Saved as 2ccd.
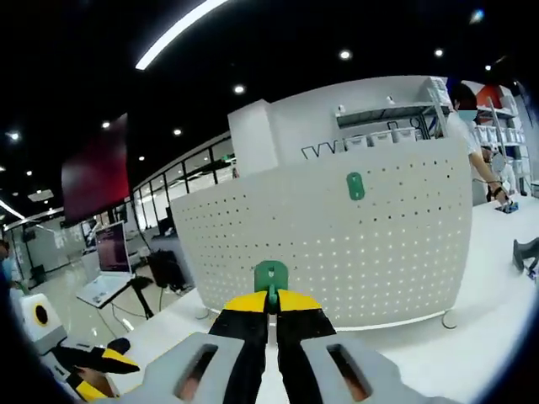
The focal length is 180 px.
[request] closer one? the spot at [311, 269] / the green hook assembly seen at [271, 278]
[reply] The green hook assembly seen at [271, 278]
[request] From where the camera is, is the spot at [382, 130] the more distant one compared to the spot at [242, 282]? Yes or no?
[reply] Yes
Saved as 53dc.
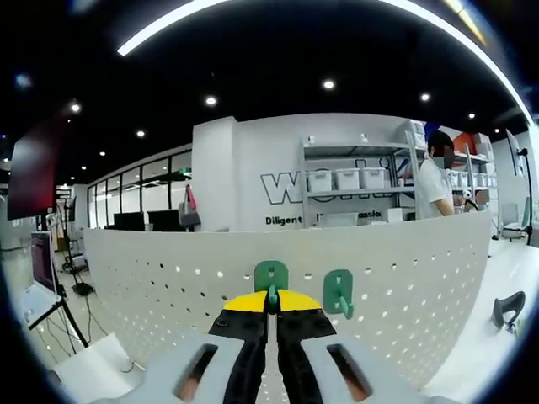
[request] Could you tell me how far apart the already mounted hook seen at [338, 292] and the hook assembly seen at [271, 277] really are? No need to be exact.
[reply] 0.06m
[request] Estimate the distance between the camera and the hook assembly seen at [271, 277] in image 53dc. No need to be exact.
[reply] 0.12m
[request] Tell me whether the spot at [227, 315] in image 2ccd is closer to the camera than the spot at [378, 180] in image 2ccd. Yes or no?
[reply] Yes
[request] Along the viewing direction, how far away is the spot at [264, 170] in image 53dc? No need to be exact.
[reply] 2.56m
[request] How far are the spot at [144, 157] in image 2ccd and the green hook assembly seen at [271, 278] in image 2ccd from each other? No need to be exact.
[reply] 5.16m
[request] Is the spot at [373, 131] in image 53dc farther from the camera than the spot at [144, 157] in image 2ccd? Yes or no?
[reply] No
